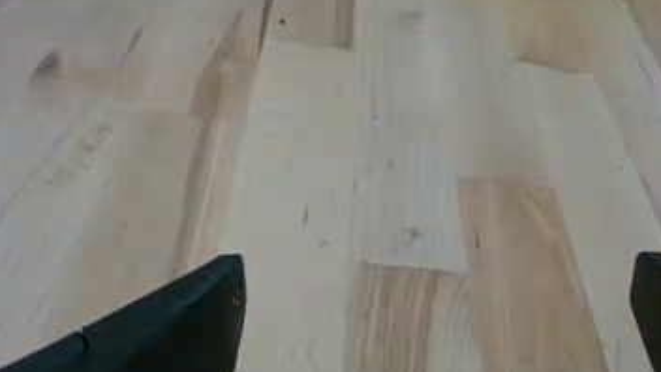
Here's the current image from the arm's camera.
From the spot at [301, 303], how far is the spot at [455, 232]? (in mm) Number only.

66

Is distance camera to the spot at [395, 190] smaller than 400 mm? Reply YES or NO.

YES

If I'm looking through this camera, how far away is the spot at [85, 320]? (in mm) Number only.

187

How far does the spot at [168, 72] lie from the point of view of this shot? (in mm) Number only.

271

Is it the case that the spot at [104, 361] lies farther from the camera than the spot at [410, 301]? Reply YES or NO.

NO

camera to the spot at [301, 303] distance pls
(in mm) Number only.

199

